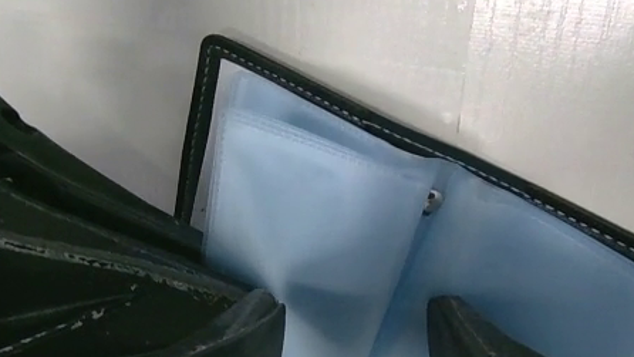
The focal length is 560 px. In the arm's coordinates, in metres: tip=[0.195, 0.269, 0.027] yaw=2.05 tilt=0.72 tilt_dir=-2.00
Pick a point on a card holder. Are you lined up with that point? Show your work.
Card holder: pixel (334, 208)
Spot straight below the gripper: (355, 306)
Gap right in the picture ≈ -0.004 m
Gap up in the picture ≈ 0.028 m
Picture right, in the arm's axes = (cos(yaw), sin(yaw)) = (cos(2.05), sin(2.05)) = (-0.461, 0.887)
Picture up, in the arm's axes = (-sin(yaw), cos(yaw)) = (-0.887, -0.461)
Move = gap right · picture right + gap up · picture up = -0.004 · (-0.461, 0.887) + 0.028 · (-0.887, -0.461) = (-0.023, -0.016) m
New position = tip + move = (0.195, 0.269) + (-0.023, -0.016) = (0.172, 0.253) m
Distance to move = √((-0.023)² + (-0.016)²) = 0.028 m
Lined up (within 0.02 m)? 0.028 ≥ 0.02, so no
